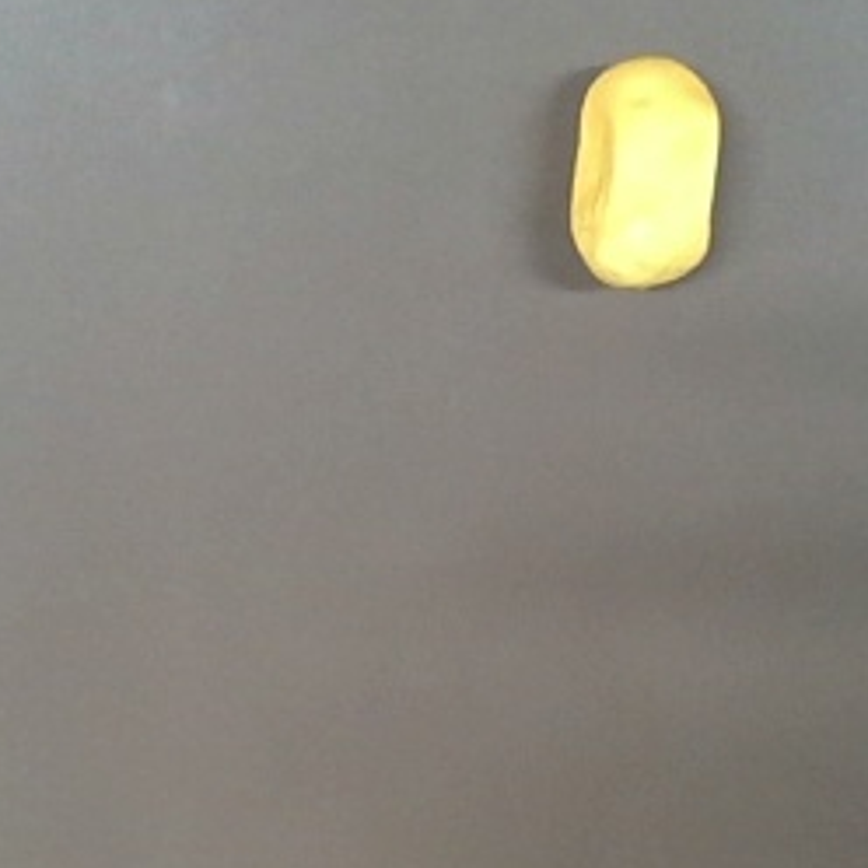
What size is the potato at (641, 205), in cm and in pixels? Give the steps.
Real span ≈ 9.1 cm
Opposite edges: (633, 287), (657, 57)
Span in the image = √((657 − 633)² + (287 − 57)²) = 231 px
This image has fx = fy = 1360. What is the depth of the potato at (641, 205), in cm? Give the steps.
Distance from the camera = focal length × real span ÷ span in the image = 1360 × 9.1 ÷ 231 = 53.6 cm
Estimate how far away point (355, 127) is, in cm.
58.6
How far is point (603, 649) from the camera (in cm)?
64.3
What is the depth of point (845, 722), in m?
0.647
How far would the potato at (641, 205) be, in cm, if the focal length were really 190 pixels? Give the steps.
Distance from the camera = focal length × real span ÷ span in the image = 190 × 9.1 ÷ 231 = 7.5 cm
